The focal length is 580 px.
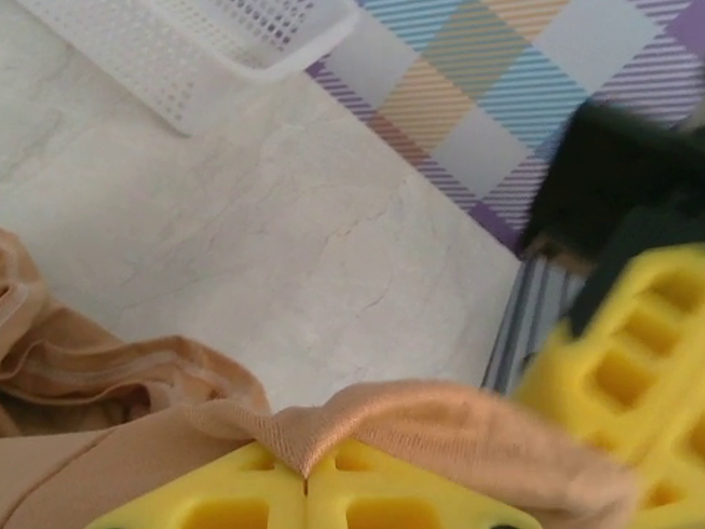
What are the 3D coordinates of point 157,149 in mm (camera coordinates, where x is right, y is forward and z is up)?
(-156, 451, 92)

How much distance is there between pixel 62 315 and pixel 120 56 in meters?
0.240

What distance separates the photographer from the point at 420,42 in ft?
2.216

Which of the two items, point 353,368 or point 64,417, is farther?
point 353,368

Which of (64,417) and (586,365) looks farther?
(64,417)

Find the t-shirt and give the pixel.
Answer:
(0, 482)

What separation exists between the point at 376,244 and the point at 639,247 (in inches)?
16.25

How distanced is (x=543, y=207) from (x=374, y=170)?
452 mm

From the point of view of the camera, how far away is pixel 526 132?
68.6 cm

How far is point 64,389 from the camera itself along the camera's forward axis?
0.273 m

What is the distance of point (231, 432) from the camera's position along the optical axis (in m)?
0.092

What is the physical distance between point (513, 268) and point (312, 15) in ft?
1.146

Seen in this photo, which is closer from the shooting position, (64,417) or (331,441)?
(331,441)

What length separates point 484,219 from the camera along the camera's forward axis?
2.488 feet

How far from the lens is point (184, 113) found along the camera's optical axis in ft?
1.479

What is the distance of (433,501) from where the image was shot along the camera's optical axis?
0.223ft

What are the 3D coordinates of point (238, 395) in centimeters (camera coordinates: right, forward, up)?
(-6.9, 35.1, -7.9)

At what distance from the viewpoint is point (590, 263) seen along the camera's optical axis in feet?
0.587
